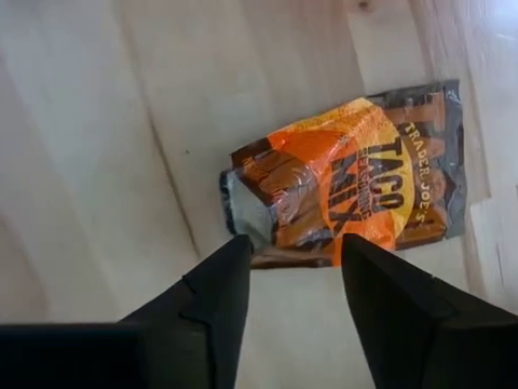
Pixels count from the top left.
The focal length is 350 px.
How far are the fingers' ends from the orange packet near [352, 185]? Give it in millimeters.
About 53 mm.
